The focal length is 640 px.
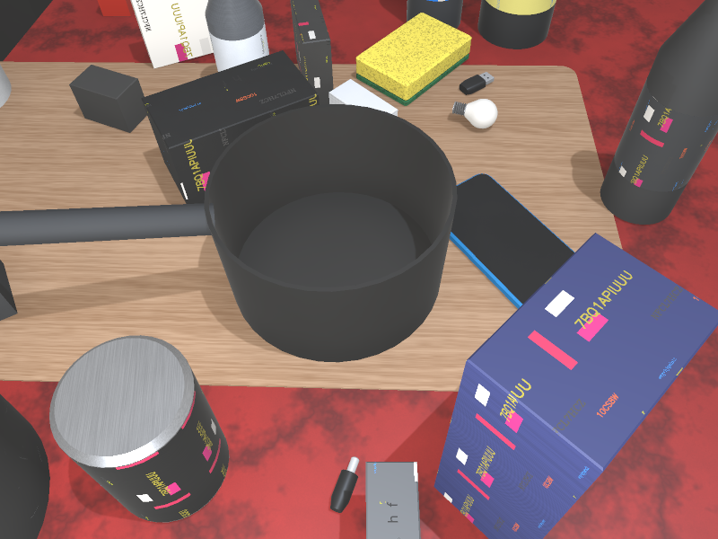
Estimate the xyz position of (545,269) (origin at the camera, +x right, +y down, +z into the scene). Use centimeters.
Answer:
(14.4, 0.0, 49.3)

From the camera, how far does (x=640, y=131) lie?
471mm

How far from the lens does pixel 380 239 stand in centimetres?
51.9

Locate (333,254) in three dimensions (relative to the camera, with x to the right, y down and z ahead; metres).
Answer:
(-0.021, -0.012, 0.511)

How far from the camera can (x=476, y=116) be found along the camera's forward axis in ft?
1.910

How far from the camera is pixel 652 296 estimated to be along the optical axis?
282 mm

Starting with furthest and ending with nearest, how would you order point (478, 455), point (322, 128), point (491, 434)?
point (322, 128) → point (478, 455) → point (491, 434)

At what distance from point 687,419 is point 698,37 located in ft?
0.823

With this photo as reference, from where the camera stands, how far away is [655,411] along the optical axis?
435mm

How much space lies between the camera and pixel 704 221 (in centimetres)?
53.2

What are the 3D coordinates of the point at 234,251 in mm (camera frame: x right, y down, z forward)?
(-97, -14, 498)

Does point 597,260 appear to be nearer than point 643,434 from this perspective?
Yes

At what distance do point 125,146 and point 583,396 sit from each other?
1.594 ft

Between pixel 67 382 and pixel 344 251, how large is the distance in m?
0.239

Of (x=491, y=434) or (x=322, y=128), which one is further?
(x=322, y=128)

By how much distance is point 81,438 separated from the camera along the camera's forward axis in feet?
1.034

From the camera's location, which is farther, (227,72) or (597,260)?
(227,72)

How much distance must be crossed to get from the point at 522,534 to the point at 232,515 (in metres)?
0.177

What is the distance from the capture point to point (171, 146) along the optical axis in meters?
0.485

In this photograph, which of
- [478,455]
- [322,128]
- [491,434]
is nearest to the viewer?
[491,434]

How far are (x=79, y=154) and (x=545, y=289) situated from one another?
1.546 ft

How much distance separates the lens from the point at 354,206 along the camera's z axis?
1.773 feet

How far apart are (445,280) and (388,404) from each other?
11.3 cm
